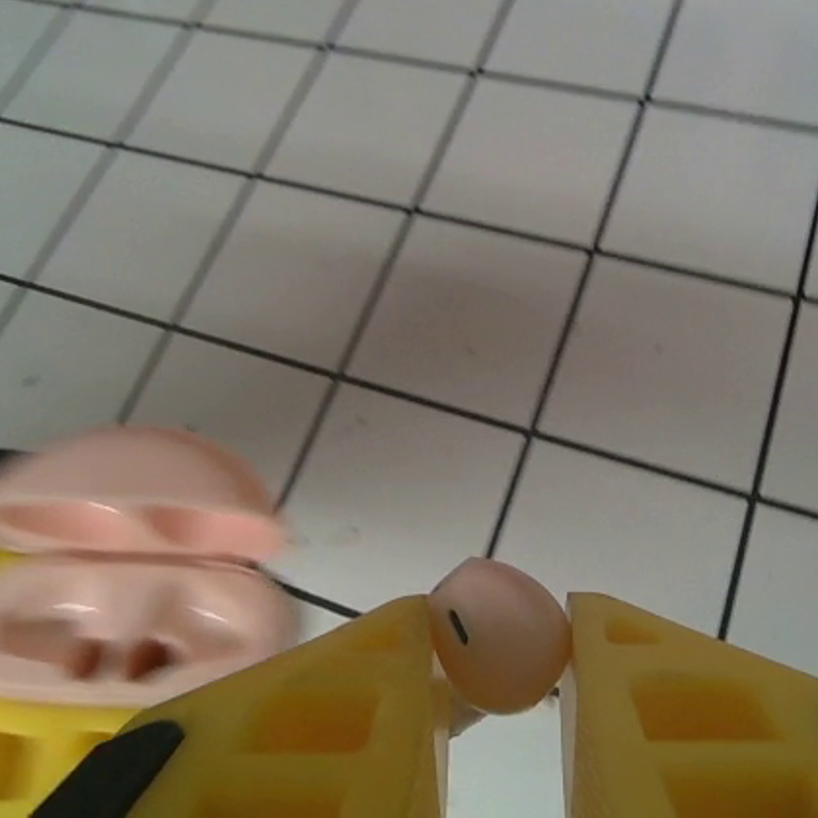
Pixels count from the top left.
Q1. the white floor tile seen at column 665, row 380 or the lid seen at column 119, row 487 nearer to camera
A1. the lid

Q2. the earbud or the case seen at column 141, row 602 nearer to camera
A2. the earbud

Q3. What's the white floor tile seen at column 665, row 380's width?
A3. 93 millimetres

